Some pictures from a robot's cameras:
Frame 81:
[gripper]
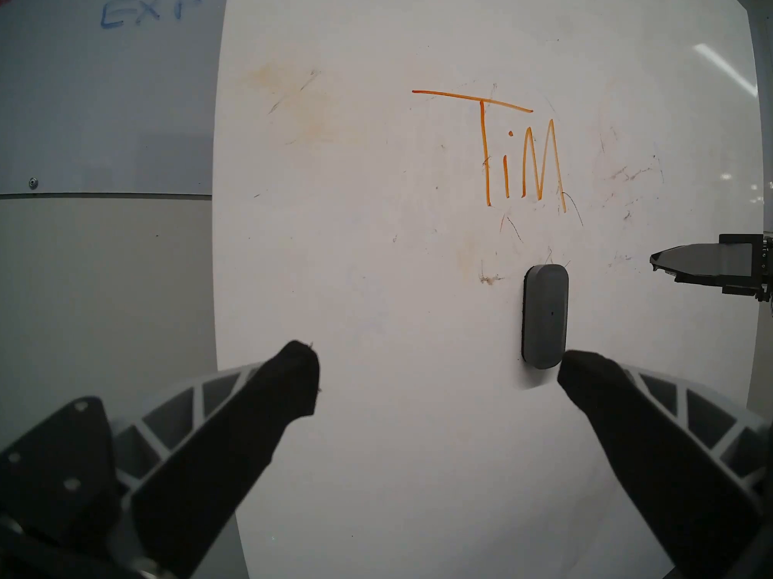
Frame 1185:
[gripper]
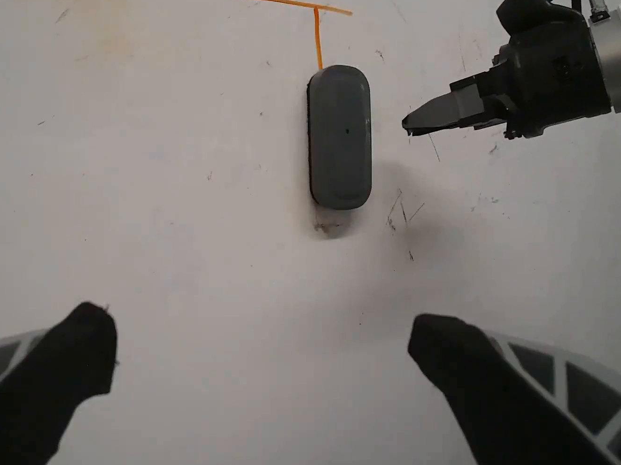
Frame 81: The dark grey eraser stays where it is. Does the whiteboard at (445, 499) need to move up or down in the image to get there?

up

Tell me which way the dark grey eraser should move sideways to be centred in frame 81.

left

